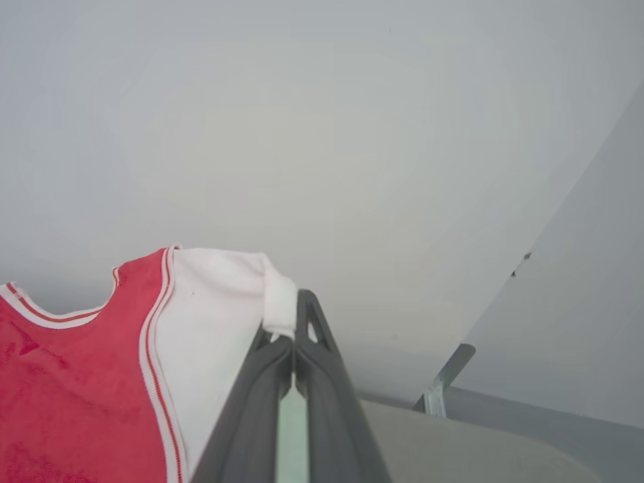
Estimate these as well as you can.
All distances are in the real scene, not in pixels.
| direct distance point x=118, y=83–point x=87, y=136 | 3 in |
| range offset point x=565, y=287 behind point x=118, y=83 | 9 in |
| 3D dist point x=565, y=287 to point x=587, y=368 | 9 in |
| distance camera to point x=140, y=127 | 14 in |
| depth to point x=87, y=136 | 14 in |
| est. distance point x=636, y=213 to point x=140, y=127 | 24 in |
